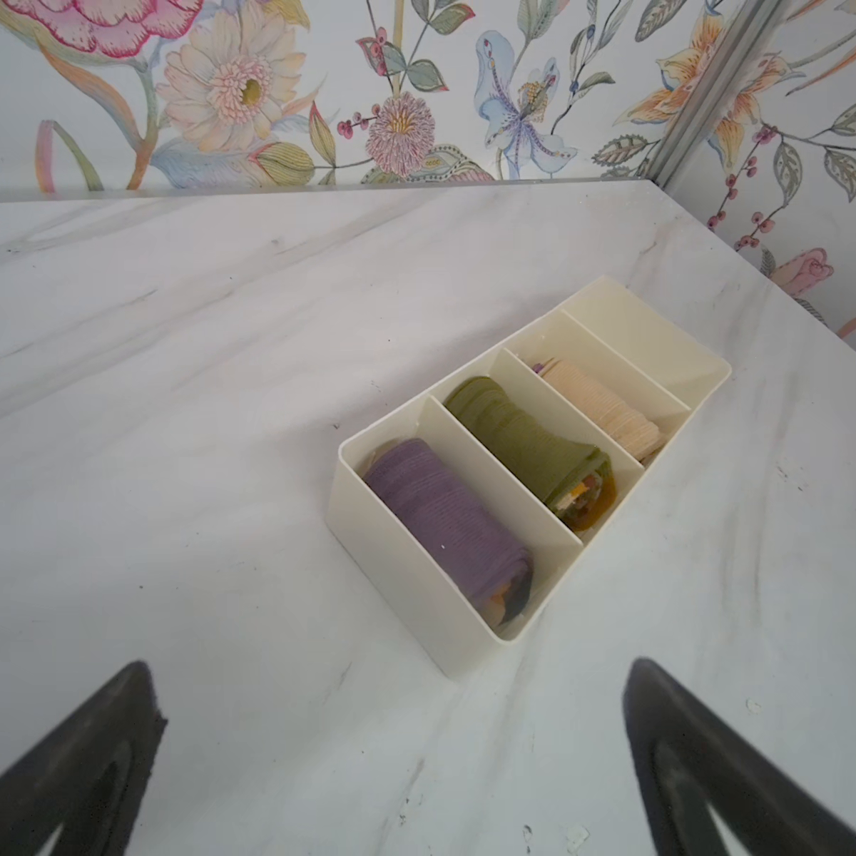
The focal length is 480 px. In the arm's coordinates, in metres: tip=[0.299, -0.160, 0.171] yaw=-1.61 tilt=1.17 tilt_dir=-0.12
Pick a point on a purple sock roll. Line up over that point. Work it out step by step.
Purple sock roll: pixel (472, 545)
Where the gripper would land: (316, 783)
Gap right in the picture ~ 0.066 m
Gap up in the picture ~ 0.088 m
Picture right, in the arm's axes = (cos(yaw), sin(yaw)) = (cos(-1.61), sin(-1.61)) = (-0.039, -0.999)
Picture up, in the arm's axes = (-sin(yaw), cos(yaw)) = (0.999, -0.039)
Move = gap right * picture right + gap up * picture up = 0.066 * (-0.039, -0.999) + 0.088 * (0.999, -0.039) = (0.085, -0.069) m
New position = tip + move = (0.299, -0.160) + (0.085, -0.069) = (0.384, -0.229) m
Length of the move = sqrt(0.085**2 + (-0.069)**2) = 0.109 m
Already lined up (within 0.02 m)? 0.109 >= 0.02, so no
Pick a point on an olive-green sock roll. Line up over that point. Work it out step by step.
Olive-green sock roll: pixel (563, 468)
Where the gripper would land: (316, 783)
Gap right in the picture ~ 0.121 m
Gap up in the picture ~ 0.132 m
Picture right, in the arm's axes = (cos(yaw), sin(yaw)) = (cos(-1.61), sin(-1.61)) = (-0.039, -0.999)
Picture up, in the arm's axes = (-sin(yaw), cos(yaw)) = (0.999, -0.039)
Move = gap right * picture right + gap up * picture up = 0.121 * (-0.039, -0.999) + 0.132 * (0.999, -0.039) = (0.127, -0.126) m
New position = tip + move = (0.299, -0.160) + (0.127, -0.126) = (0.426, -0.286) m
Length of the move = sqrt(0.127**2 + (-0.126)**2) = 0.179 m
Already lined up (within 0.02 m)? 0.179 >= 0.02, so no
